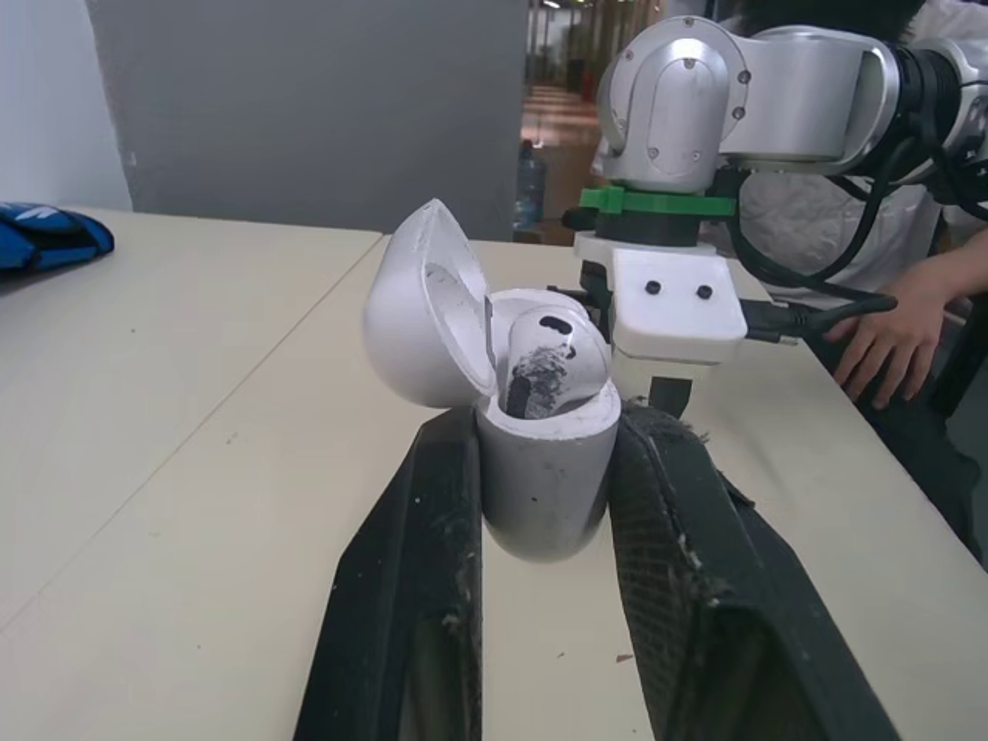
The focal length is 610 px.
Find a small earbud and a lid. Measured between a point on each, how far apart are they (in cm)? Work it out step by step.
Small earbud: at (558, 351), depth ~ 8.3 cm
Lid: at (426, 312), depth ~ 7.9 cm
Difference across the image ~ 1.8 cm
Depth difference = 8.3 - 7.9 = 0.4 cm
Straight-line distance = sqrt(difference across the image**2 + depth difference**2) = sqrt(1.8**2 + 0.4**2) = 1.8 cm
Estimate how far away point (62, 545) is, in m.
0.245
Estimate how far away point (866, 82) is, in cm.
25.8
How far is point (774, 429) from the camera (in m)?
0.347
